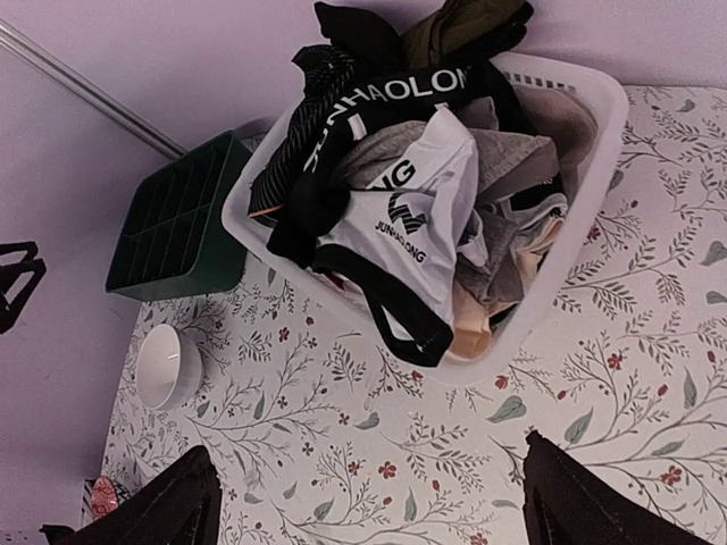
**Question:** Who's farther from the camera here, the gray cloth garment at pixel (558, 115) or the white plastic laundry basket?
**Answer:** The gray cloth garment, it's more distant.

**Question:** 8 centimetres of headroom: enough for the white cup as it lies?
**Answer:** Yes

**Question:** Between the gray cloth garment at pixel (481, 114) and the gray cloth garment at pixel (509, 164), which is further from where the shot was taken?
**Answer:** The gray cloth garment at pixel (481, 114) is further away.

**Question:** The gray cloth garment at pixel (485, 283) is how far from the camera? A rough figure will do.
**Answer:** The depth is 25 centimetres.

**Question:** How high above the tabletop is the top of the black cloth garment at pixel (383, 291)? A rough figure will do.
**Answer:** Its top is 13 centimetres up.

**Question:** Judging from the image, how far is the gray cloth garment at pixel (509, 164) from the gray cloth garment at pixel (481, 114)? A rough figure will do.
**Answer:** Estimated: 6 centimetres.

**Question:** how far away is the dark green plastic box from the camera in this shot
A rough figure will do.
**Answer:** The camera is 54 centimetres from the dark green plastic box.

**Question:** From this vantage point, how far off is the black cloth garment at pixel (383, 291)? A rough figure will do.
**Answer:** Its depth is about 24 centimetres.

